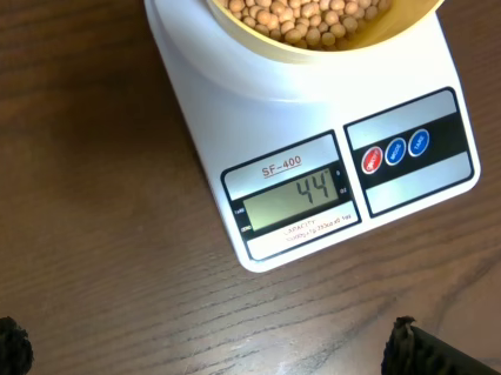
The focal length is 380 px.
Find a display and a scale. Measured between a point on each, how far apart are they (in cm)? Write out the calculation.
Display: pixel (295, 193), depth: about 21.2 cm
Scale: pixel (184, 81), depth: about 20.4 cm
Difference in the image plane: about 8.5 cm
Depth difference = 21.2 - 20.4 = 0.8 cm
Straight-line distance = sqrt(difference in the image plane^2 + depth difference^2) = sqrt(8.5^2 + 0.8^2) = 8.5 cm
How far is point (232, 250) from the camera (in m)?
0.23
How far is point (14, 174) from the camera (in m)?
0.22
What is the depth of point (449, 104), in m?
0.21
